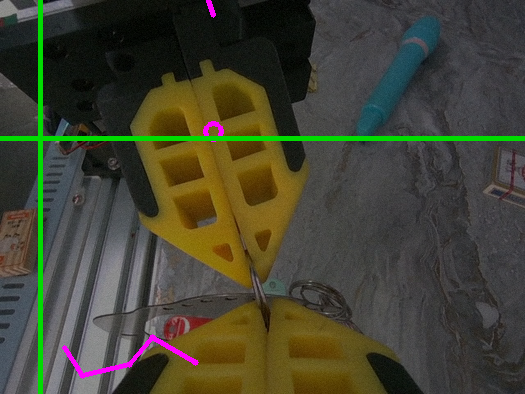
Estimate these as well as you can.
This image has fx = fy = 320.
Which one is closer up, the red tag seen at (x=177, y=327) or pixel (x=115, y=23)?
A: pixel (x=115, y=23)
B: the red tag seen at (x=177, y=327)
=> A: pixel (x=115, y=23)
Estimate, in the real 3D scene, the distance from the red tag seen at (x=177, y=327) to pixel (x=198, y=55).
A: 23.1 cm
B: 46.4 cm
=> A: 23.1 cm
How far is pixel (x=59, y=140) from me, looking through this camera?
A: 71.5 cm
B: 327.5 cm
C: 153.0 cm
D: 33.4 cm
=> D: 33.4 cm
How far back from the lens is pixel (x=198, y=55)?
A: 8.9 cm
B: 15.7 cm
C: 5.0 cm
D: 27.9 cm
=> A: 8.9 cm
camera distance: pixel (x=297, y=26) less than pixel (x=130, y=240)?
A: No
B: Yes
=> B: Yes
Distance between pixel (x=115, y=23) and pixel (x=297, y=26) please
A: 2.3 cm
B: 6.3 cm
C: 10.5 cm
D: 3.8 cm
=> B: 6.3 cm
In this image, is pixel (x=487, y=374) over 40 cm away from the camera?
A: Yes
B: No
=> B: No
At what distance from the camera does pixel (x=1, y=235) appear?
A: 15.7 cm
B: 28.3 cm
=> B: 28.3 cm
